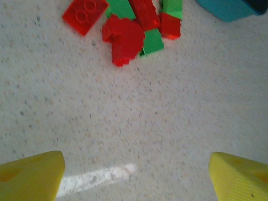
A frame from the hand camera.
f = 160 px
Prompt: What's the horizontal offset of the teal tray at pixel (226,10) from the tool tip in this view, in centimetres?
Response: Right 16.4 cm.

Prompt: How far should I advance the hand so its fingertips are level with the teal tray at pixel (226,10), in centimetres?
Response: 27.6 cm.

